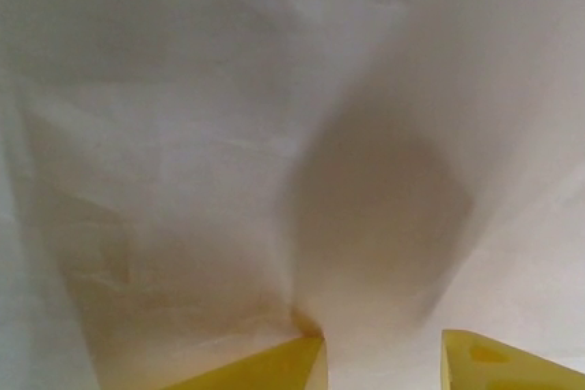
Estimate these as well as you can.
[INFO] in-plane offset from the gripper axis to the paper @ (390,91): 0.001 metres right; 0.051 metres up
